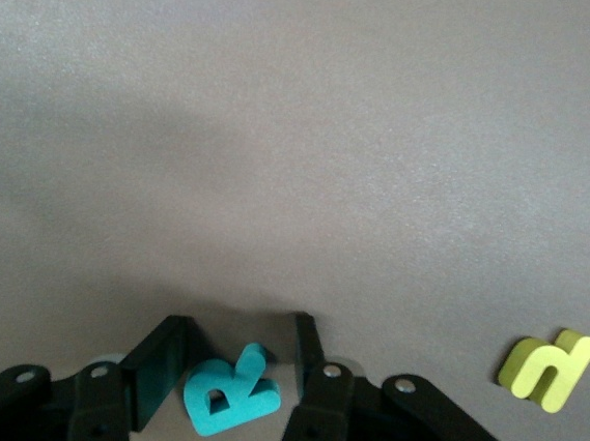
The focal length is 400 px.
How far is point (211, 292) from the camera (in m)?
0.151
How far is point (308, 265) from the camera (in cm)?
15.2
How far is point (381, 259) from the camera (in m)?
0.154
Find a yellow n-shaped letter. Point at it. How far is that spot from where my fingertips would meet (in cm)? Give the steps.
Where the fingertips would meet: pixel (236, 348), depth ~ 16.4 cm
Yellow n-shaped letter: pixel (545, 365), depth ~ 15.4 cm
Ahead = object depth - fingertip depth = 15.4 - 16.4 = -1.0 cm
Right of the fingertips ~ 12.0 cm
Down from the fingertips ~ 0.3 cm
Distance = sqrt(ahead**2 + right**2 + down**2) = sqrt((-1.0)**2 + 12.0**2 + 0.3**2) = 12.0 cm
